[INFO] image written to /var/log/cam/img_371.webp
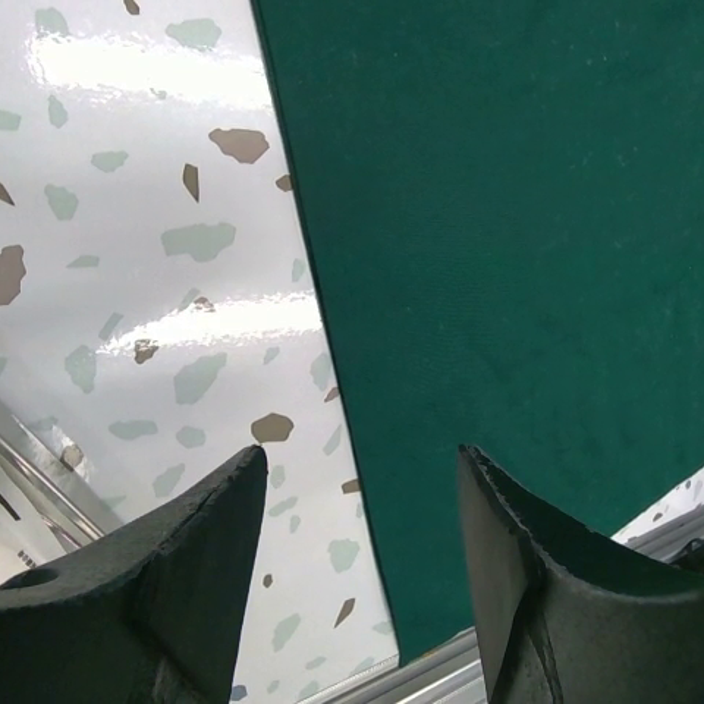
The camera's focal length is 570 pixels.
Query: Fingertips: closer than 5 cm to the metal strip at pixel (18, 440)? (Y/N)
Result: N
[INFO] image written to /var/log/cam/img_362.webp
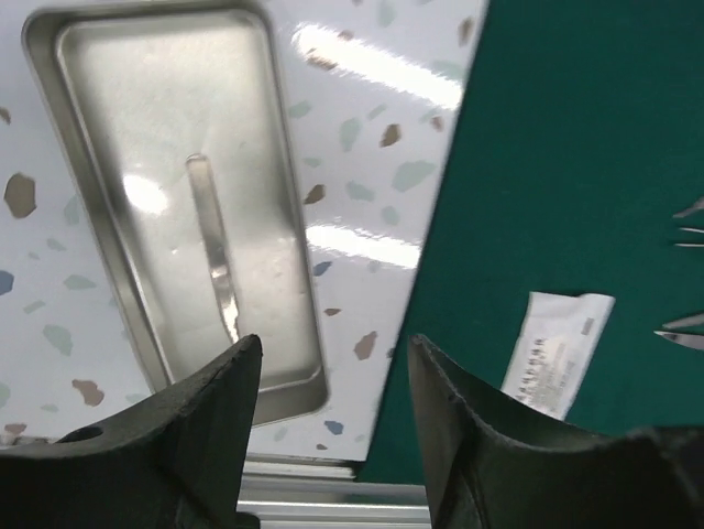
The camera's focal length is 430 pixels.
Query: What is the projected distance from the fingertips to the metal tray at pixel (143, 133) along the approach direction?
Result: Approximately 9.3 cm
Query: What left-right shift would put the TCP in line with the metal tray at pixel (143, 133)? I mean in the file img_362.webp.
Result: 8.8 cm to the left
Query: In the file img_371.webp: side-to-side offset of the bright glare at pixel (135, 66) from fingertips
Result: 7.1 cm to the left
